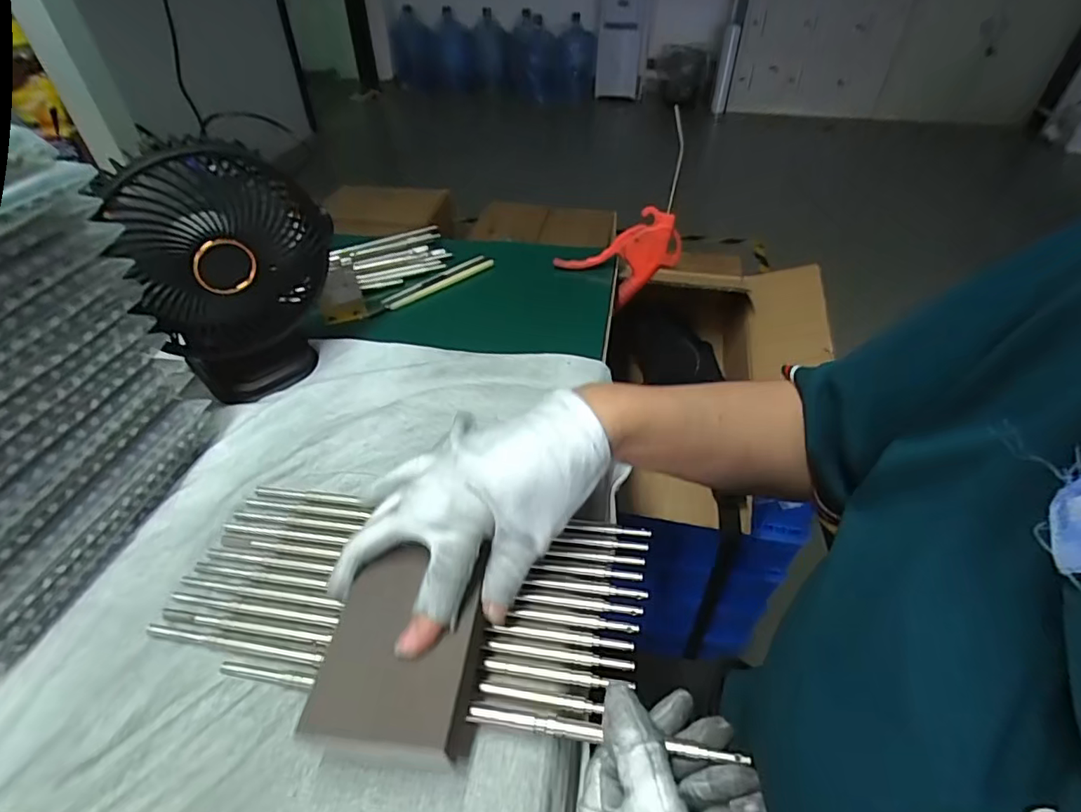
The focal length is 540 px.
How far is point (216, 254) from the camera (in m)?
0.376
